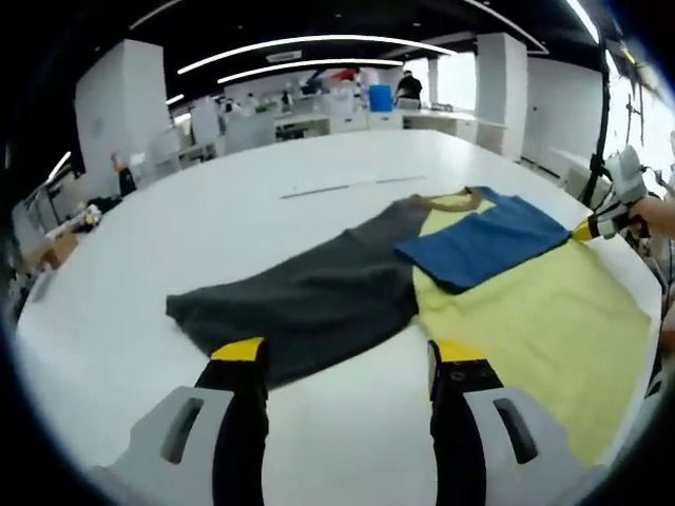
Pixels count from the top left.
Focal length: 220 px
Prompt: am i right that the spot at pixel [231, 355] is further from camera than the grey sleeve seen at [291, 306]
Response: no

Prompt: How do the spot at pixel [480, 176] and the spot at pixel [528, 201] compare, which is closer to the camera?
Response: the spot at pixel [528, 201]

Prompt: Which is farther away in this picture, the spot at pixel [182, 373] or the spot at pixel [519, 299]?
Response: the spot at pixel [519, 299]

Prompt: How far does the spot at pixel [319, 326] lie from the point of view of this shot? No need to be exact.
Response: 17 cm

